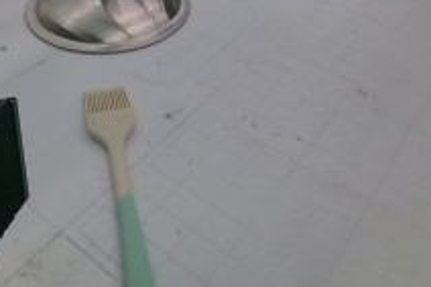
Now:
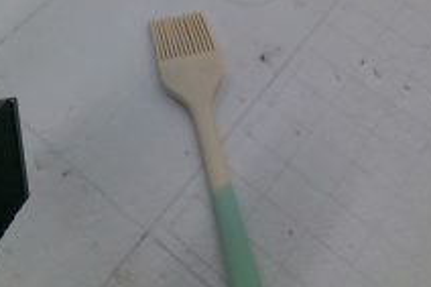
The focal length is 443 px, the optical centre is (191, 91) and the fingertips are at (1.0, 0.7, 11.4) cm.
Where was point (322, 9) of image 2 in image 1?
[216, 86]
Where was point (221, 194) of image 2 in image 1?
[123, 201]
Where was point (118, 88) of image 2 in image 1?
[53, 134]
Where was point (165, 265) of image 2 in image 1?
[72, 255]
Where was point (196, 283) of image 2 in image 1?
[96, 269]
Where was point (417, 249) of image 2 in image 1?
[281, 242]
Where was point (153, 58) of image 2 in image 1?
[83, 115]
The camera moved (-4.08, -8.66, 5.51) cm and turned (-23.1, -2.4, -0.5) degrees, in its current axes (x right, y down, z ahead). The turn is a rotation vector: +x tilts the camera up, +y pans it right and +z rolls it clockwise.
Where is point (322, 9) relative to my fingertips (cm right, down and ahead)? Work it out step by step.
Same point in image 1: (216, 86)
Lens distortion: small
With the camera's turn undone = (216, 86) rotated by (23.1, 2.4, 0.5) degrees = (239, -104)
Parallax in y = -104 - 9 = -113 px
Pixels from centre = -104 - 91 = -195 px
Depth = (focal length * move down - pixels from centre * move ahead) / parallax = (443 * (-8.66) - (-195) * 5.51) / (-113) = (-3836.38 - (-1074.45)) / (-113) = -2761.93 / (-113) = 24.4 cm
Right of the camera = (x - centre x) * depth / focal length = (322 - 191) * 24.4 / 443 = 7.2 cm
Down from the camera = (y - centre y) * depth / focal length = (9 - 91) * 24.4 / 443 = -4.5 cm
Offset = (right, down, depth) - fingertips = (7.2, -4.5, 24.4) - (1.0, 0.7, 11.4) = (6.2, -5.2, 13.0) cm
Between the fingers? no
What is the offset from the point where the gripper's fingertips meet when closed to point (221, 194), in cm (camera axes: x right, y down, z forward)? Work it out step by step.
Same point in image 1: (123, 201)
Lens distortion: small
With the camera's turn undone = (123, 201) rotated by (23.1, 2.4, 0.5) degrees = (143, 19)
Parallax in y = 19 - 194 = -175 px
Pixels from centre = 19 - 91 = -72 px
Depth = (focal length * move down - pixels from centre * move ahead) / parallax = (443 * (-8.66) - (-72) * 5.51) / (-175) = (-3836.38 - (-396.72)) / (-175) = -3439.66 / (-175) = 19.7 cm
Right of the camera = (x - centre x) * depth / focal length = (221 - 191) * 19.7 / 443 = 1.3 cm
Down from the camera = (y - centre y) * depth / focal length = (194 - 91) * 19.7 / 443 = 4.6 cm
Offset = (right, down, depth) - fingertips = (1.3, 4.6, 19.7) - (1.0, 0.7, 11.4) = (0.3, 3.9, 8.3) cm
Between the fingers? no
